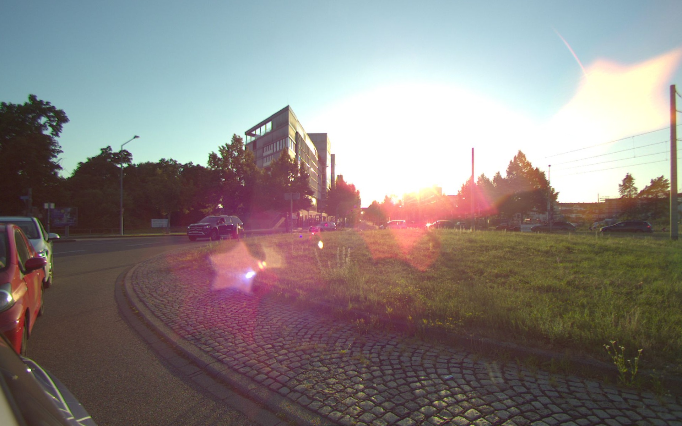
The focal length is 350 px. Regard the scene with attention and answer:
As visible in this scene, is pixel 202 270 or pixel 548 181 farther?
pixel 548 181

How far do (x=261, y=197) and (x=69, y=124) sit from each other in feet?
79.2

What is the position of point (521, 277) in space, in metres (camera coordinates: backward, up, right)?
(-6.79, -1.23, 3.56)

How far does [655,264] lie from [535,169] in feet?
222

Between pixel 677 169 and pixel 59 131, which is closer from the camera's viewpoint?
pixel 677 169

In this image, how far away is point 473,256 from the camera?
34.8ft

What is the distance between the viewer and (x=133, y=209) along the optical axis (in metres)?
62.7

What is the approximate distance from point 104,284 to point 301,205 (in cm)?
4528

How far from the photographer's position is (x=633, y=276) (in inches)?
257

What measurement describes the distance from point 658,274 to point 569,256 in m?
3.54

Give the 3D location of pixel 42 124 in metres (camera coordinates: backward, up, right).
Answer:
(-42.31, 10.16, -35.06)

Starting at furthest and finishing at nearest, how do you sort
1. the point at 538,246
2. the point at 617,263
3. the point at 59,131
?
the point at 59,131
the point at 538,246
the point at 617,263

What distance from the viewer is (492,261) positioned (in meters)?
9.04

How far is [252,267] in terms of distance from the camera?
882 cm

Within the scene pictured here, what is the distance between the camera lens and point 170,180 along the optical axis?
41.6m

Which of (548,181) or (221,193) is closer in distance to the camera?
(221,193)

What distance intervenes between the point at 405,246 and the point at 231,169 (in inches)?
1635

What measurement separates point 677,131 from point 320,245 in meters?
20.6

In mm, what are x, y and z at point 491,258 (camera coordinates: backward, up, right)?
(-9438, -1206, 4151)

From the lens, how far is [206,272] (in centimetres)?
890

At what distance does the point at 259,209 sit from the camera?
4798 cm

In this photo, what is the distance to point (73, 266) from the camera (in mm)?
11599

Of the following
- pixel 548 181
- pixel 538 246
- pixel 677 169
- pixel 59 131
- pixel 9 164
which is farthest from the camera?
pixel 548 181
